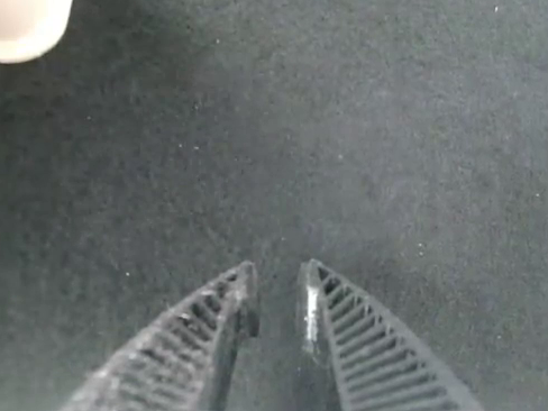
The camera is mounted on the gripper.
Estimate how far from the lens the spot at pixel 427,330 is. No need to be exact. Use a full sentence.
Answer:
The z-distance from the camera to the spot at pixel 427,330 is 17 centimeters.
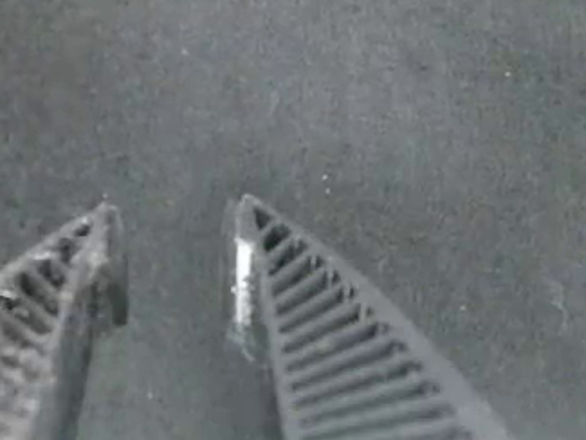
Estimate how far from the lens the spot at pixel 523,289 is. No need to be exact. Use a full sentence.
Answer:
The z-distance from the camera to the spot at pixel 523,289 is 19 centimeters.
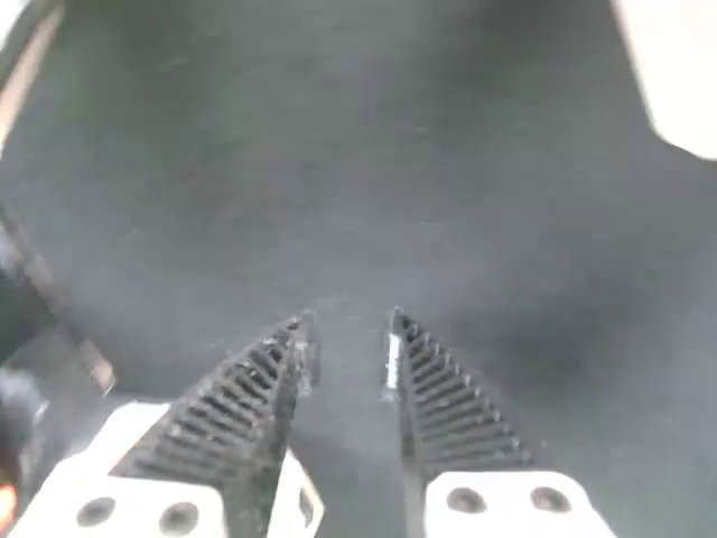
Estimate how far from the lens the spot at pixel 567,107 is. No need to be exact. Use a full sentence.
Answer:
The z-distance from the camera to the spot at pixel 567,107 is 19 centimeters.
